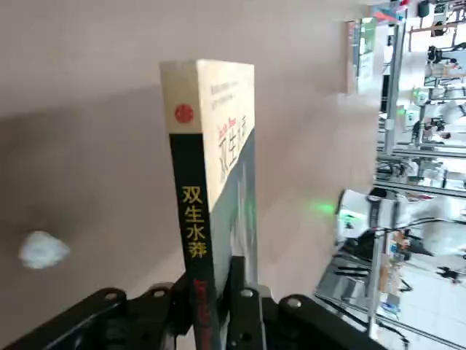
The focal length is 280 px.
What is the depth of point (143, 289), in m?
0.379
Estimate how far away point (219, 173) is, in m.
0.103
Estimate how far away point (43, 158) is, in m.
0.259
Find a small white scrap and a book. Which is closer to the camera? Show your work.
Small white scrap: at (42, 251), depth ≈ 24.6 cm
Book: at (207, 94), depth ≈ 8.7 cm
Comparison: 8.7 < 24.6
Answer: book
